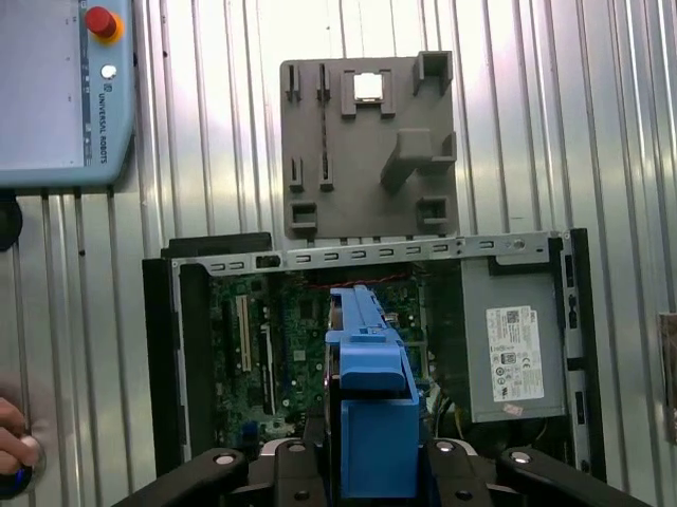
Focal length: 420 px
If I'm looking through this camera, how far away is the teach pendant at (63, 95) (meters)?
I'd say 0.480 m.

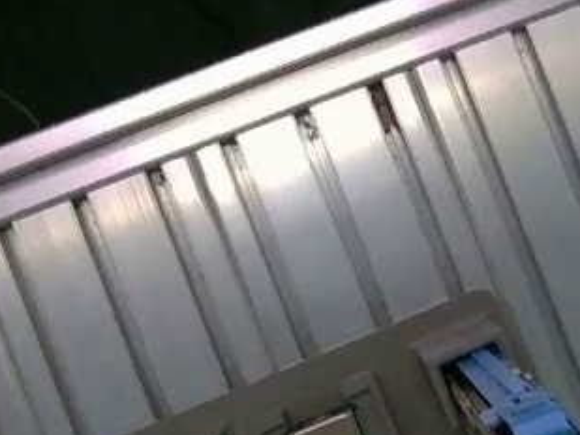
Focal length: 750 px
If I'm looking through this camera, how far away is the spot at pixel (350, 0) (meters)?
I'd say 1.205 m.

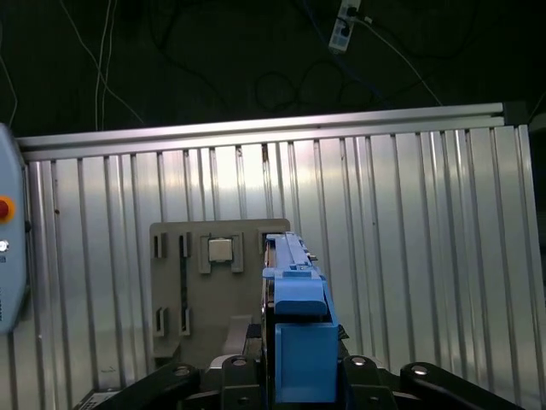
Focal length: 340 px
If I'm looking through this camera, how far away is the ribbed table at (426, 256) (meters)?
I'd say 0.522 m.

